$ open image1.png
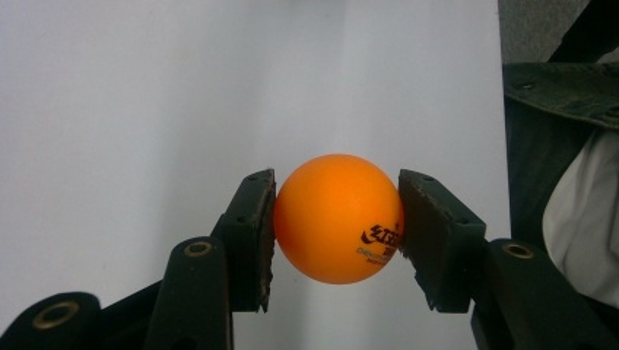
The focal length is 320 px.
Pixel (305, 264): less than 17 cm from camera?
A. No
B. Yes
B.
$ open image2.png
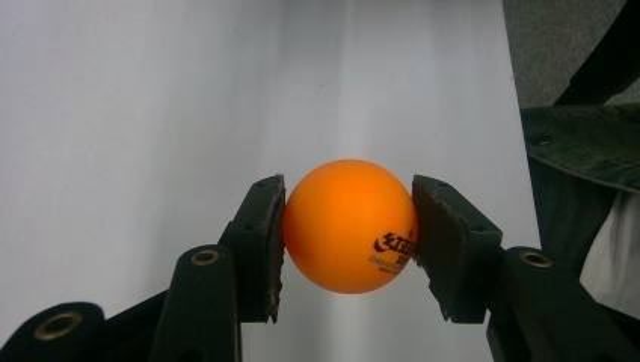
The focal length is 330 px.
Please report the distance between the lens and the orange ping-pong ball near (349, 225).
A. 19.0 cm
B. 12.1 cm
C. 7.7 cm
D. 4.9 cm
C.
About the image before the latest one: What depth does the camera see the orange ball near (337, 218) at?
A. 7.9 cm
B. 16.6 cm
A.
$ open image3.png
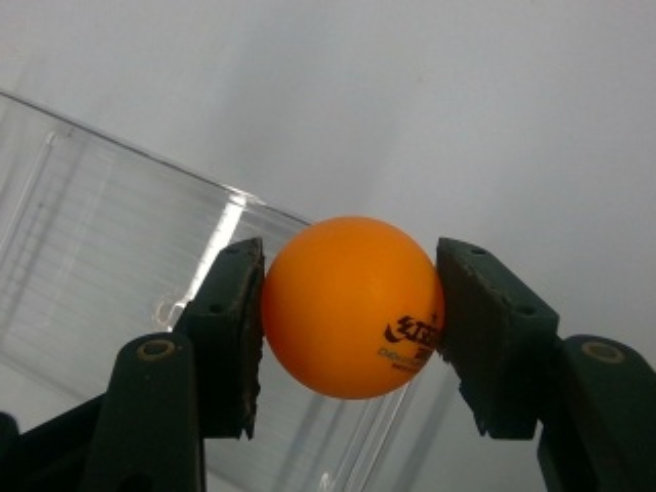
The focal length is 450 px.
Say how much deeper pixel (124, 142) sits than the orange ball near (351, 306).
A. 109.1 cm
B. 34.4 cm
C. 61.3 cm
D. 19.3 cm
D.
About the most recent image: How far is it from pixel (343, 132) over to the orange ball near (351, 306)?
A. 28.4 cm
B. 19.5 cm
B.
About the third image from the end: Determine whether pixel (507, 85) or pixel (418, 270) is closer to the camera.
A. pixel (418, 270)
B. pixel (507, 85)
A.
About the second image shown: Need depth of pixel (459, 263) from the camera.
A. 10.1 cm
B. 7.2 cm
B.
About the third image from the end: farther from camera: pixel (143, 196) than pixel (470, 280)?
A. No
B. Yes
B.
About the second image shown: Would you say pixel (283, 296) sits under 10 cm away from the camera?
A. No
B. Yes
A.
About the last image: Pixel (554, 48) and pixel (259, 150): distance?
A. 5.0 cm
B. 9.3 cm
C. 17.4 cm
C.
